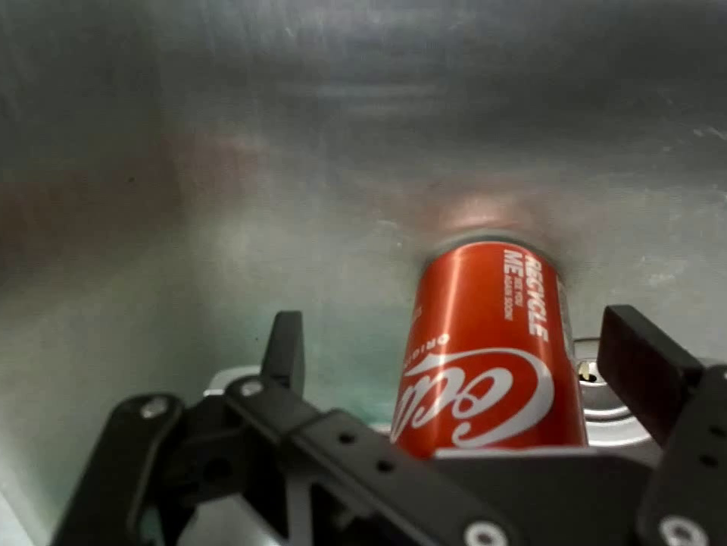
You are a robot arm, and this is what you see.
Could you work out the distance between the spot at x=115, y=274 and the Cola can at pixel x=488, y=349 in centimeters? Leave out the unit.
11.1

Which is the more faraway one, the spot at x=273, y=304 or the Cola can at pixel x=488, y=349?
spot at x=273, y=304

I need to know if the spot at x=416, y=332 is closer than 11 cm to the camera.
no

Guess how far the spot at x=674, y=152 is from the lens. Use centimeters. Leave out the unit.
17.7

